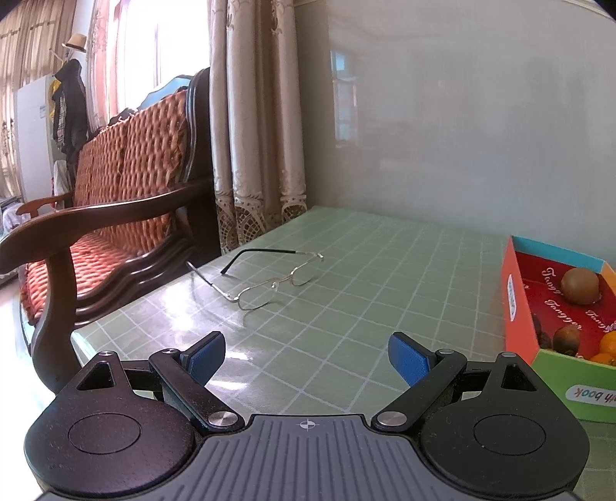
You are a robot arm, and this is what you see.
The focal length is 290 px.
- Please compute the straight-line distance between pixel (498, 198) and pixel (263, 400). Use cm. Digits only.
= 53.1
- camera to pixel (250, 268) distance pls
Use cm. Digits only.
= 37.9
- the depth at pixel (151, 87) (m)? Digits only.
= 1.026
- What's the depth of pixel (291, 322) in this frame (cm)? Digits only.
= 27.2
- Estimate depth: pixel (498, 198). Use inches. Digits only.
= 17.9
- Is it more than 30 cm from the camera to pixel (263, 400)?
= No.
